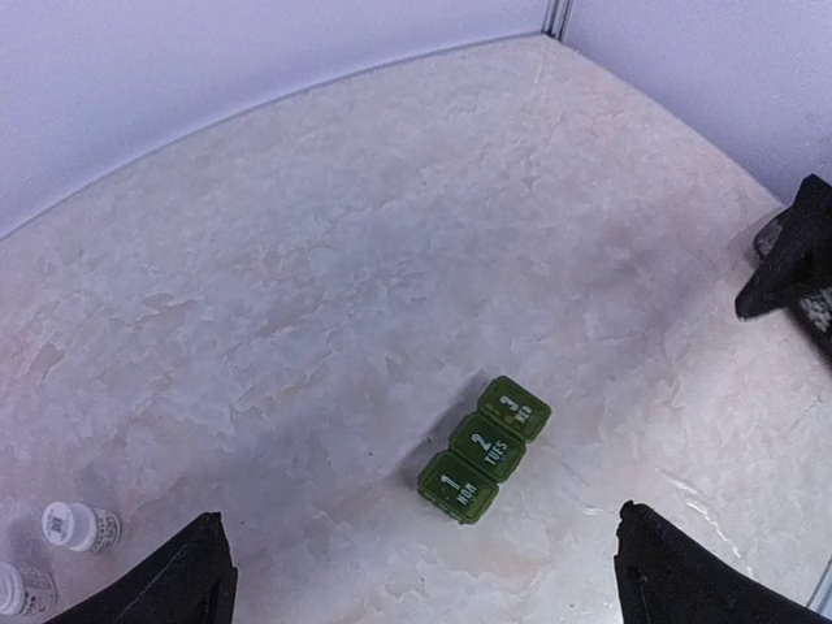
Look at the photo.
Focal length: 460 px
What's the minimum gripper opening that fits around the dark green three-compartment pill-box strip @ (460,477)?
=> Around 0.041m across.
distance camera the dark green three-compartment pill-box strip @ (460,477)
=> Estimated at 0.243m.
What's the distance from my viewpoint to the small white bottle @ (79,527)?
=> Somewhere near 0.189m.
